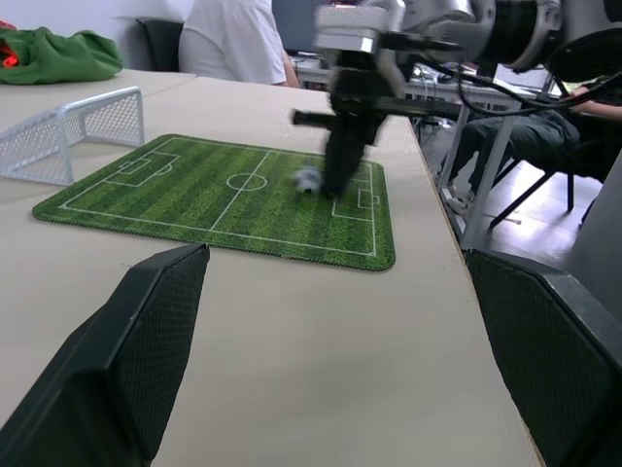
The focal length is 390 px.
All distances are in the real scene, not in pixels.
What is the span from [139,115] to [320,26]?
0.202m

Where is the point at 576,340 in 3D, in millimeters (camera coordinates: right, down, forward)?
(44, 17, 62)

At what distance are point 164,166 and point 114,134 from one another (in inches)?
3.84

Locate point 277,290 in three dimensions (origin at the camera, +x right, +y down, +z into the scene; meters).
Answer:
(-0.017, 0.030, 0.204)

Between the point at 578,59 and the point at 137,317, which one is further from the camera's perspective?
the point at 578,59

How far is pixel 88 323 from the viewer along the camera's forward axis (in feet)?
0.207

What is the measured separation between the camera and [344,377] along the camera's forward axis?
0.155 m

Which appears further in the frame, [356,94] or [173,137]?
[173,137]

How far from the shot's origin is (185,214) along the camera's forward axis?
258 mm

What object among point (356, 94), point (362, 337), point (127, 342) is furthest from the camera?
point (356, 94)

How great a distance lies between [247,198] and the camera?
28.9 cm

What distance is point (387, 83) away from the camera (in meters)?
0.272

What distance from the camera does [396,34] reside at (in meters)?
0.256

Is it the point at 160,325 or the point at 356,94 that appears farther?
the point at 356,94

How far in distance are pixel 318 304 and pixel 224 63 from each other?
1163mm

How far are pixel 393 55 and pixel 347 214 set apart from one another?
0.387ft

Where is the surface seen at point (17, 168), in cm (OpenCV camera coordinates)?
(-23.0, -5.2, 29.9)

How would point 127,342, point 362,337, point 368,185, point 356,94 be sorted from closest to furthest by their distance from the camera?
point 127,342 → point 362,337 → point 356,94 → point 368,185

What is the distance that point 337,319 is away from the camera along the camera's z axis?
0.187 metres

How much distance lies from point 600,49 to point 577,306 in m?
0.333

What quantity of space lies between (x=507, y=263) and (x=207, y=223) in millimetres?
200

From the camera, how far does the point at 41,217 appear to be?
0.239 m

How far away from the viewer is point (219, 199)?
0.926ft
